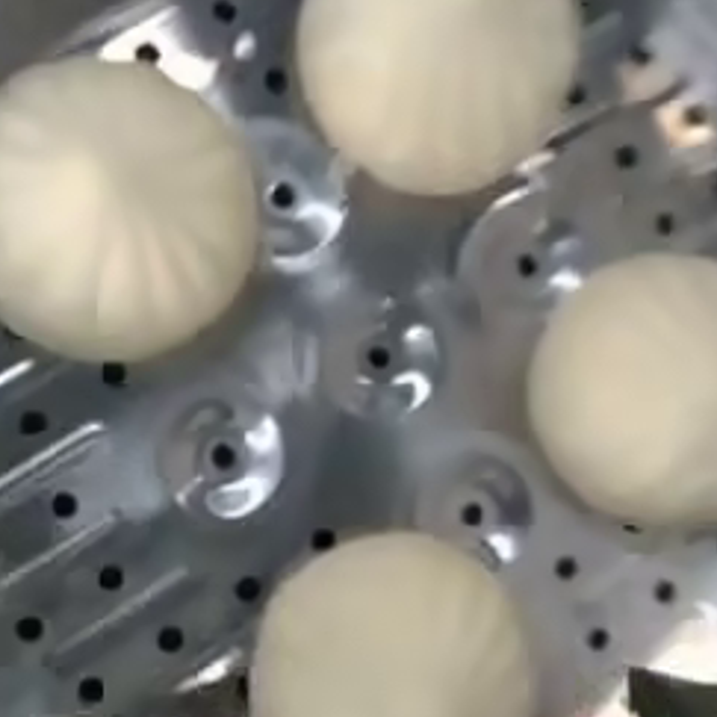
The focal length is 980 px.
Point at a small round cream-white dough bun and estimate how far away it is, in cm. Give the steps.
Location: (101, 181)
Endpoints: (103, 63), (103, 358)
Size in pixels = 358 - 63 = 295 px
Physical size ≈ 6.8 cm
Distance from the camera = focal length × physical size / size in pixels = 980 × 6.8 / 295 = 22.6 cm
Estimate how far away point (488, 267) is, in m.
0.275
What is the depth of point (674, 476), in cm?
25.0
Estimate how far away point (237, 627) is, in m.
0.267
